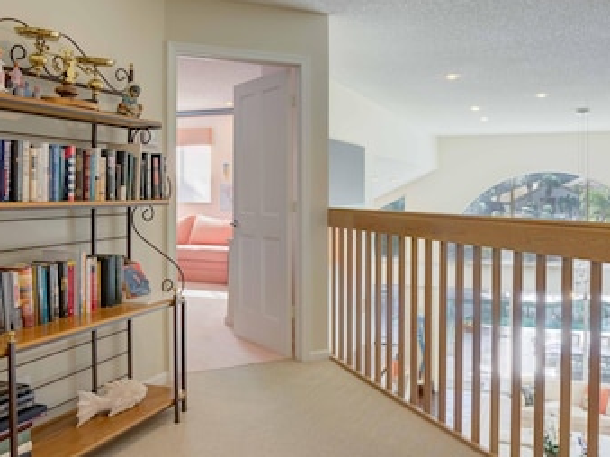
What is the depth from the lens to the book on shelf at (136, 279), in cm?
269.5
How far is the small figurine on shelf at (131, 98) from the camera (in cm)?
272.1
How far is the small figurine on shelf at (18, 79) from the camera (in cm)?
213.5
